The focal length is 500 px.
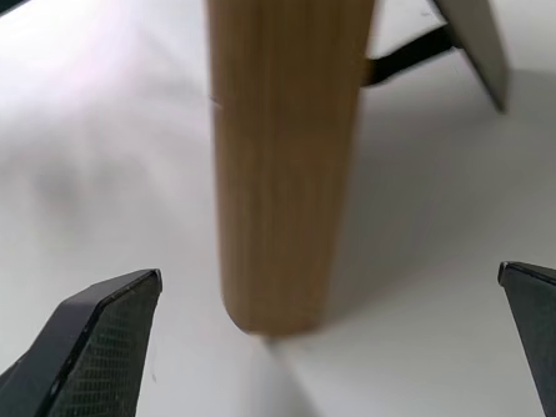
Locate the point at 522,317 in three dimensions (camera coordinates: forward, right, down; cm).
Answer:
(9.6, 4.9, 2.2)

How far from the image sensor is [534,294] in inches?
3.53

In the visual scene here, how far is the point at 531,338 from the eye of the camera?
3.69 inches

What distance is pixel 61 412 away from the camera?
0.059m

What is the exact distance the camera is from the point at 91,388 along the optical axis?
0.067 m

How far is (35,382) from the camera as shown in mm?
61

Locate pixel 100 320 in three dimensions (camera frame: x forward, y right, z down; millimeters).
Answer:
(72, -26, 17)

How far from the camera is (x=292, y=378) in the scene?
16.0cm

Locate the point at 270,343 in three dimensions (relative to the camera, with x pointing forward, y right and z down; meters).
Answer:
(0.171, -0.003, 0.048)

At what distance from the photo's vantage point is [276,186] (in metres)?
0.135

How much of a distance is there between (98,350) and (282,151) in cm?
7.5

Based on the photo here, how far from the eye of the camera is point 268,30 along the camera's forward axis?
0.376ft

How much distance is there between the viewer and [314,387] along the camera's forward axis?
0.155 m

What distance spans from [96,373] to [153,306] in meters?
0.031
